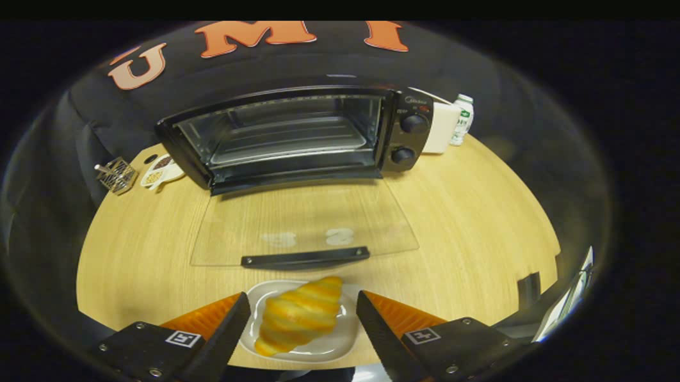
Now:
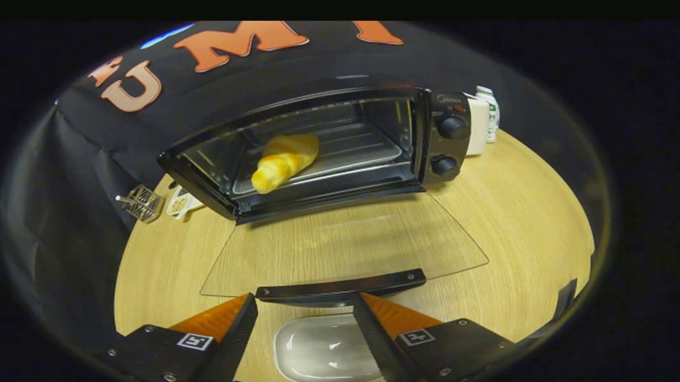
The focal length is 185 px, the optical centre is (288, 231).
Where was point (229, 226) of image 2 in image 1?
[202, 196]
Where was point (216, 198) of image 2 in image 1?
[196, 167]
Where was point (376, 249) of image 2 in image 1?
[335, 225]
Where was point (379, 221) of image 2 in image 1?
[340, 202]
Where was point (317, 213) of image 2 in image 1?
[283, 190]
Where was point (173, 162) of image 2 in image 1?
[168, 130]
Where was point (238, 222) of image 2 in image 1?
[212, 192]
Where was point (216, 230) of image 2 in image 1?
[187, 201]
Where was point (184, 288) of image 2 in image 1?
[155, 256]
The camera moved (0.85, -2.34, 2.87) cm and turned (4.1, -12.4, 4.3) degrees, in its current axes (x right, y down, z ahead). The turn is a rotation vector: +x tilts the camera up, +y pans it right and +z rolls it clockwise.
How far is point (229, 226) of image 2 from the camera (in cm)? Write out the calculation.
Same point in image 1: (202, 196)
Lens distortion: too large to triangulate
Depth ≈ 34.2 cm
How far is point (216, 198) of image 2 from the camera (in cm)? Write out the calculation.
Same point in image 1: (196, 167)
Lens distortion: too large to triangulate
Depth ≈ 28.1 cm
